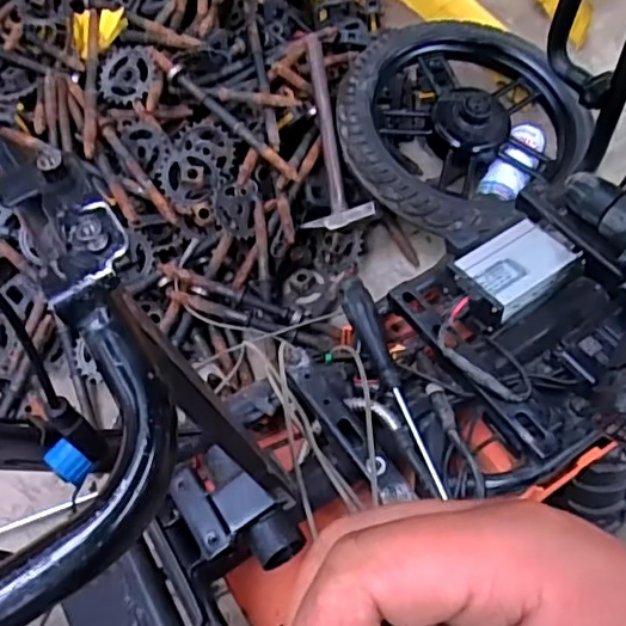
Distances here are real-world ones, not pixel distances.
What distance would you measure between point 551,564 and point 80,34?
118.8 centimetres

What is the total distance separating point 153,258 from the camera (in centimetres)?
98.0

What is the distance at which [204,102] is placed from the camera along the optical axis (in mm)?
986

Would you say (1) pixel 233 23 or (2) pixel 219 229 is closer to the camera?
(2) pixel 219 229

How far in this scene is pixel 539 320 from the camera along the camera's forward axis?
2.071ft

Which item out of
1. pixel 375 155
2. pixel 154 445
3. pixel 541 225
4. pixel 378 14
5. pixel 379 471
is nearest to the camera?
pixel 154 445

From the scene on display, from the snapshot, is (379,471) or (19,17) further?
(19,17)

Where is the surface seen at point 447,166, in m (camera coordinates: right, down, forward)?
(0.208, -0.227, 1.037)

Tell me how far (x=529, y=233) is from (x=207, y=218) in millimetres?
498

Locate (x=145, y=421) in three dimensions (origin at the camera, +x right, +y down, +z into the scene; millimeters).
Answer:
(-52, 34, 209)

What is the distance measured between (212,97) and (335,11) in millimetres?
469

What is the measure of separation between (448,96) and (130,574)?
2.706 feet

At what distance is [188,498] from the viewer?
1.706ft

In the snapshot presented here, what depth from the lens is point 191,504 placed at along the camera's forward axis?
1.693ft

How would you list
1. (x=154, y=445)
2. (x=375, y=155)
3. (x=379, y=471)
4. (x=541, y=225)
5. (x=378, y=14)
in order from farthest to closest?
(x=378, y=14) > (x=375, y=155) > (x=541, y=225) > (x=379, y=471) > (x=154, y=445)

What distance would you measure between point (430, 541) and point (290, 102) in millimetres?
948

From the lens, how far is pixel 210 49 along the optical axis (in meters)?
1.03

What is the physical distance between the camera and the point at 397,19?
132.6 cm

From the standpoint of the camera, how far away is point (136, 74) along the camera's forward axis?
1002 mm

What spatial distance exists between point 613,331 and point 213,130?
0.68 metres

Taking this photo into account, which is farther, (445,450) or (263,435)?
(263,435)

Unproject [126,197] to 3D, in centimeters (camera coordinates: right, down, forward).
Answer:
(-26.7, -16.5, 95.6)

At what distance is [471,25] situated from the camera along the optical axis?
43.59 inches
